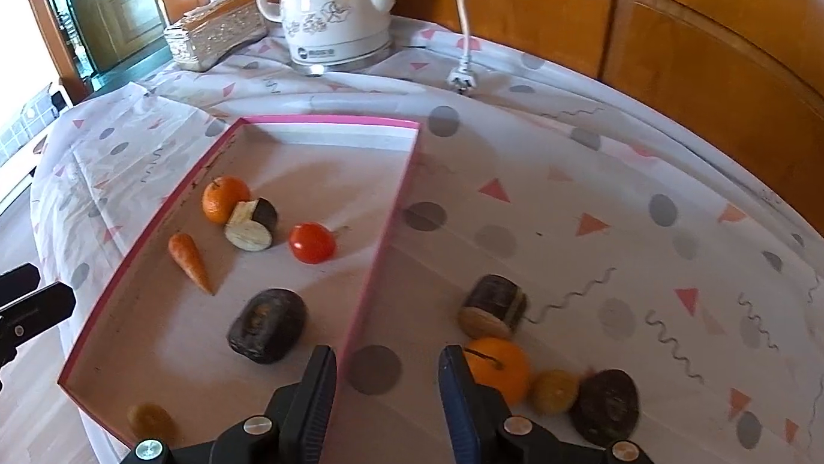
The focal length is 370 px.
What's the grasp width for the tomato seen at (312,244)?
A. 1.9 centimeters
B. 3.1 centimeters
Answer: B. 3.1 centimeters
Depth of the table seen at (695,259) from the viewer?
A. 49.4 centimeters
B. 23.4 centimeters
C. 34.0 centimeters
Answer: B. 23.4 centimeters
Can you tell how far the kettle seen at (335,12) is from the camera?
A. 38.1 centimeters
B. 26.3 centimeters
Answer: A. 38.1 centimeters
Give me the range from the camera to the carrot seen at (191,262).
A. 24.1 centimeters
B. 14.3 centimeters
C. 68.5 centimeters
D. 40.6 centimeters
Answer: A. 24.1 centimeters
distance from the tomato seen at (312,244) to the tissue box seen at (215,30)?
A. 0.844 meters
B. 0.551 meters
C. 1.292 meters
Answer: B. 0.551 meters
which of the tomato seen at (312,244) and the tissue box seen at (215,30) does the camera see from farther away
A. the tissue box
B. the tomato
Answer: A. the tissue box
